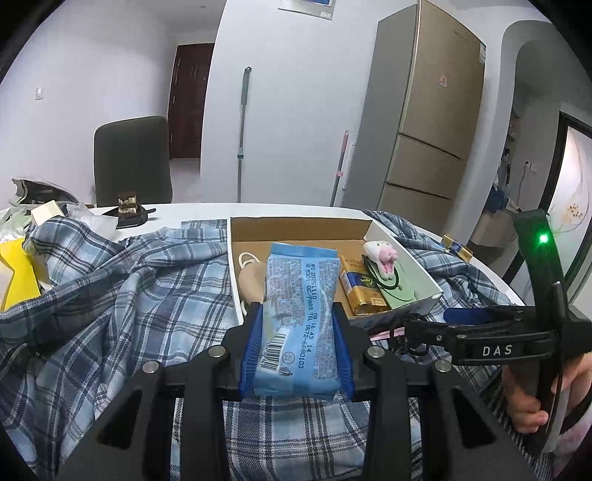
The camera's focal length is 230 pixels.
<question>The light blue tissue pack at (300, 315) or the cardboard box at (296, 225), farther from camera?
(a) the cardboard box
(b) the light blue tissue pack</question>
<answer>(a)</answer>
<question>the light blue tissue pack at (300, 315) how wide
(a) 34mm
(b) 4mm
(c) 8mm
(d) 16mm</question>
<answer>(a)</answer>
<question>I'd like to know which is nearer the camera: the dark chair at (131, 159) or the round white table at (203, 210).
(a) the dark chair
(b) the round white table</question>
<answer>(b)</answer>
